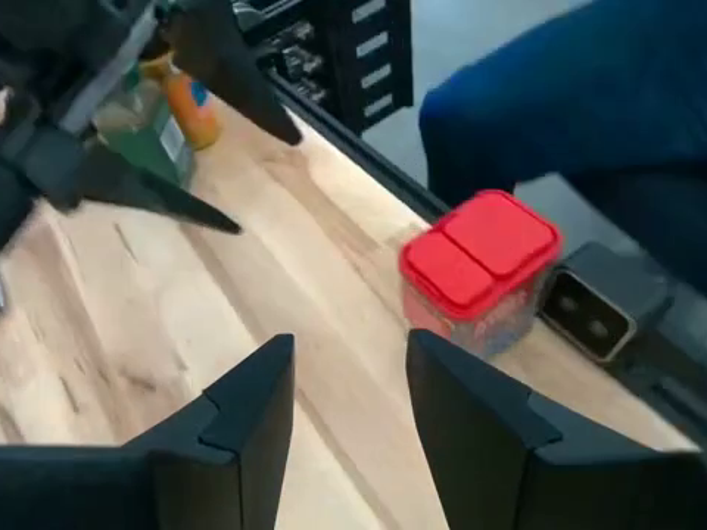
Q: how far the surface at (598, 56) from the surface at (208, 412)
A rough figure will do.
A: 28 inches
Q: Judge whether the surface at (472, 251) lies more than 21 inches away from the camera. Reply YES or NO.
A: NO
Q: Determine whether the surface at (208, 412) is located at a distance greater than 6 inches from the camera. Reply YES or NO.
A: NO
